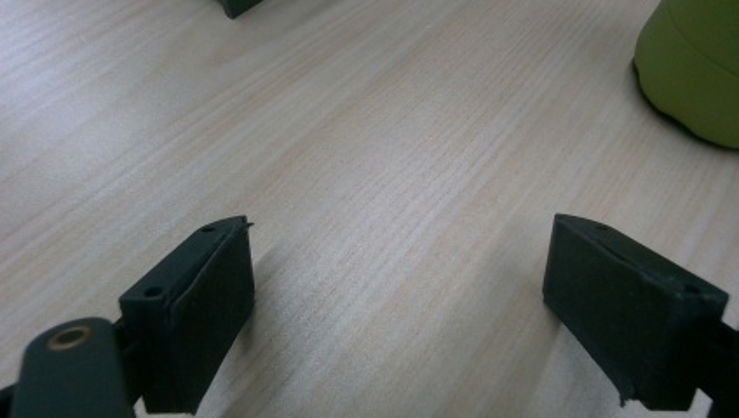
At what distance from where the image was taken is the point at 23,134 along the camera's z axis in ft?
0.428

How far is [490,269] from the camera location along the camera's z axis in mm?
110

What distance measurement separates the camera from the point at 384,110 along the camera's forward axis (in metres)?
0.138

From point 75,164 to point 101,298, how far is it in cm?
5.1

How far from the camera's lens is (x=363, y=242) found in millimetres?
113

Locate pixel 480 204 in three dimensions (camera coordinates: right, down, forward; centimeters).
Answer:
(3.5, -0.2, 12.0)

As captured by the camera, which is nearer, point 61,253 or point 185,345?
point 185,345

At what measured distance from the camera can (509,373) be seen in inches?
3.78

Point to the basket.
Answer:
(239, 6)

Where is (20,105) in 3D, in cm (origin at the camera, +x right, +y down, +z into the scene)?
(-12.8, -3.8, 13.7)

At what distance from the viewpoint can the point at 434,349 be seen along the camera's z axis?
0.324 ft

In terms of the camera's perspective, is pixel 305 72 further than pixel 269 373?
Yes

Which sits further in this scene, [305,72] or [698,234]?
[305,72]

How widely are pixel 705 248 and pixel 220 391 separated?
0.144 metres

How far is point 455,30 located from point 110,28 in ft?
0.479

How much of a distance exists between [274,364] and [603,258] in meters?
0.079

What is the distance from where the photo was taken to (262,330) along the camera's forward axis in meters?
0.100

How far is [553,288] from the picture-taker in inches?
3.63
